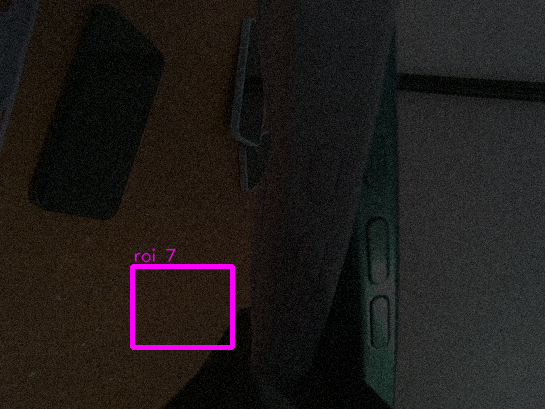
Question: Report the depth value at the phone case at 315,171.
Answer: approximately 4.0 cm

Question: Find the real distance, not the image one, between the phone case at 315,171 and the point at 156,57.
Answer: approximately 28.3 cm

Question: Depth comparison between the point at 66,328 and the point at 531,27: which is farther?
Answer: the point at 531,27

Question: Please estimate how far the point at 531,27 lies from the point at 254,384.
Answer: approximately 68.7 cm

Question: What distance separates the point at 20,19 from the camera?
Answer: approximately 18.2 cm

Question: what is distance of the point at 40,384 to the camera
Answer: approximately 24.7 cm

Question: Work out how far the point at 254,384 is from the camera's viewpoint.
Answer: approximately 5.9 cm

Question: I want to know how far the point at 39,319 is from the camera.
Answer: approximately 23.5 cm

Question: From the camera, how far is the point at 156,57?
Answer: approximately 27.6 cm

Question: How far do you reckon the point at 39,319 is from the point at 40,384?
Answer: approximately 5.4 cm

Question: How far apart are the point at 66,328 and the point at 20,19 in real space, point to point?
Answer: approximately 21.4 cm

